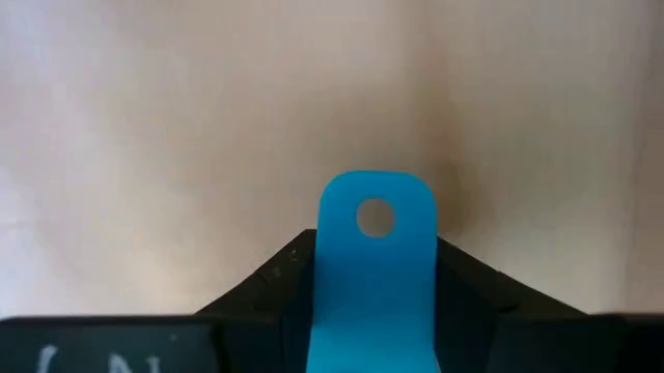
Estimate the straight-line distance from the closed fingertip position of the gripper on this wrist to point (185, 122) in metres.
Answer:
0.072

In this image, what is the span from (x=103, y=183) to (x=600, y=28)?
0.537 ft

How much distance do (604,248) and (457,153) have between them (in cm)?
4.9

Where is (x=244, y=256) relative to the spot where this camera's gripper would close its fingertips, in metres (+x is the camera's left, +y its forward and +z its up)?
(0.044, 0.018, -0.006)

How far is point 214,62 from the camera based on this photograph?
9.9 cm

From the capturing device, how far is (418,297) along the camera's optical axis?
80 mm

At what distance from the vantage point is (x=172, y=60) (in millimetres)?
102

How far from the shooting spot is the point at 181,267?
13.9 cm

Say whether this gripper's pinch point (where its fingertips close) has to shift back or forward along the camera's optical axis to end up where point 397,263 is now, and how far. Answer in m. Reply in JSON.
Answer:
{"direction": "back", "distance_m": 0.028}

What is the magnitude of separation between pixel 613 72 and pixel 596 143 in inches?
0.66

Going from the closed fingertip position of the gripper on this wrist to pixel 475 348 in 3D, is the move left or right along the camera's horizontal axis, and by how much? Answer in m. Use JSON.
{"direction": "right", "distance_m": 0.018}

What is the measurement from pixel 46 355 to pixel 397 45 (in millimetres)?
87

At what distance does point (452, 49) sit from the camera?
8.2cm

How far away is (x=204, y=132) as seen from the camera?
109mm

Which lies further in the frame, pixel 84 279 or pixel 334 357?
pixel 84 279

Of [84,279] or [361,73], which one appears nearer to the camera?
[361,73]

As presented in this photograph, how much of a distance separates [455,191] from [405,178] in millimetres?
23

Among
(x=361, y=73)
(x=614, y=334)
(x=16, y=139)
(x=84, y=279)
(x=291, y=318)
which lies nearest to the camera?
(x=614, y=334)

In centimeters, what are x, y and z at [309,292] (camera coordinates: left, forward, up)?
(0.6, 8.3, -2.6)

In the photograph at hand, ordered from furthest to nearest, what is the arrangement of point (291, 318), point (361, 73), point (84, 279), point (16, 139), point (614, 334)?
point (84, 279)
point (16, 139)
point (361, 73)
point (291, 318)
point (614, 334)

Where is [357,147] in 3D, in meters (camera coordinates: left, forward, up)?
(-0.007, 0.098, 0.012)

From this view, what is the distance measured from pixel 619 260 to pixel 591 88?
0.050 metres

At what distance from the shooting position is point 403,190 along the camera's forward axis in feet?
0.269

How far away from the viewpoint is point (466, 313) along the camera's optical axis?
0.068 m

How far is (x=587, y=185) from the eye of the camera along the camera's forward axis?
8.6cm

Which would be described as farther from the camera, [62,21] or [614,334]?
[62,21]

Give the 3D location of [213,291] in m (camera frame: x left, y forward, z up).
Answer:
(0.051, 0.141, -0.043)
